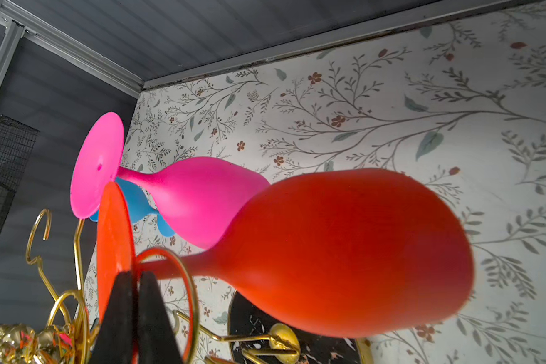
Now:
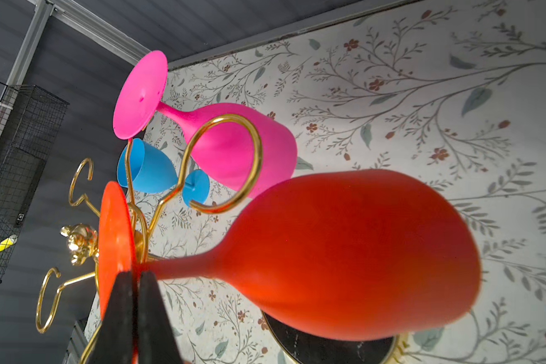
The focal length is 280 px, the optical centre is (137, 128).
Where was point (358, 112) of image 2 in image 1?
[321, 148]
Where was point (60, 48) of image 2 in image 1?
[32, 70]
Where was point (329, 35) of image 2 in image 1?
[295, 66]
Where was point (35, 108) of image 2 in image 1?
[6, 133]
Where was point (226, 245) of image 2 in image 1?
on the gripper
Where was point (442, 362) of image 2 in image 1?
out of view
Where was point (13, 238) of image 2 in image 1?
out of view
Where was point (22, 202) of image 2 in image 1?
out of view
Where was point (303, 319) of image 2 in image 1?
on the gripper
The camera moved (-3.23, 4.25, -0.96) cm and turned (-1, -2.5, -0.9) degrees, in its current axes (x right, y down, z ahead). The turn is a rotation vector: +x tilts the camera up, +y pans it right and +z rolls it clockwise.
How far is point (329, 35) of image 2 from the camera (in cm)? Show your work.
Match in image 1: (295, 66)
Lens distortion: small, but non-square pixels can throw off triangulation
Depth ~ 44.4 cm
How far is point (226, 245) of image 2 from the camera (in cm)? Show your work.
Match in image 1: it moves with the camera, so can't triangulate
Depth ~ 10.7 cm
